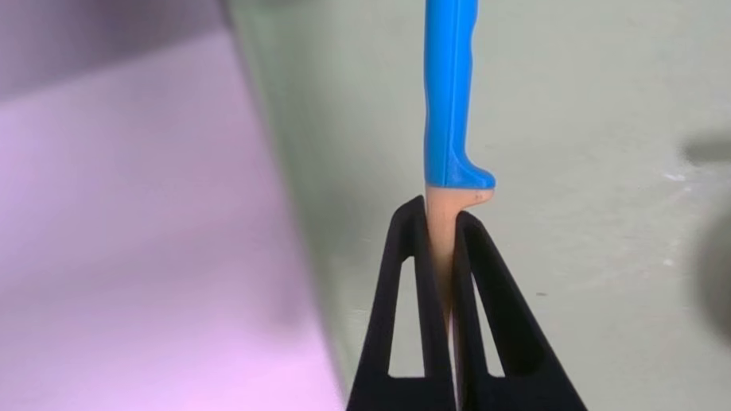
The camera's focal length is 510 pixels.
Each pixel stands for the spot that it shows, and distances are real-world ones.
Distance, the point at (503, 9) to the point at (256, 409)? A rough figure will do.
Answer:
8 inches
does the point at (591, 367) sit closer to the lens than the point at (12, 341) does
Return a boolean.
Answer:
true
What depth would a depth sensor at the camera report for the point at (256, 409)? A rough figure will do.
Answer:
9 inches
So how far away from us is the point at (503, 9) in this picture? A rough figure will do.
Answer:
8 inches
